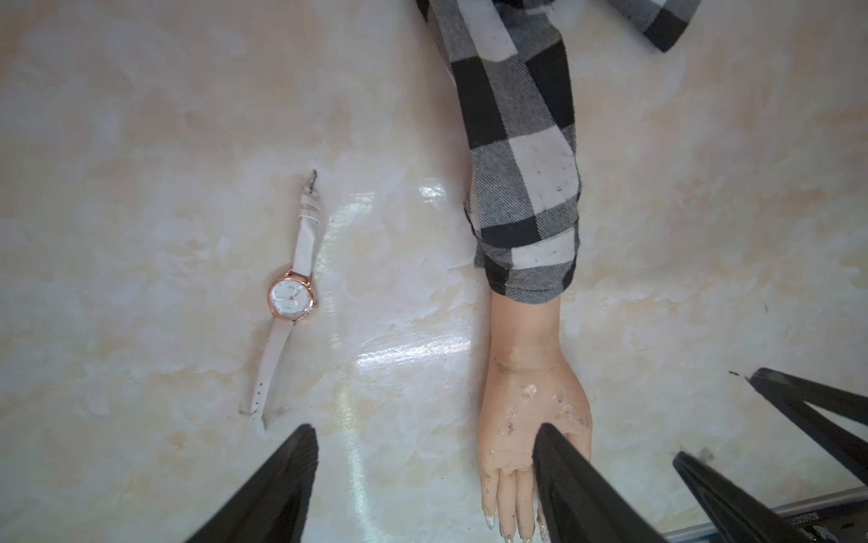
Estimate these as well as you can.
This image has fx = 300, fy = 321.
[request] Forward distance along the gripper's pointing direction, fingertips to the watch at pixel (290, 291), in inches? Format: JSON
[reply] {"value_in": 4.5}
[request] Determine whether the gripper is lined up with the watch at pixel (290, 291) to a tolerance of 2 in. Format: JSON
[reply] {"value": false}
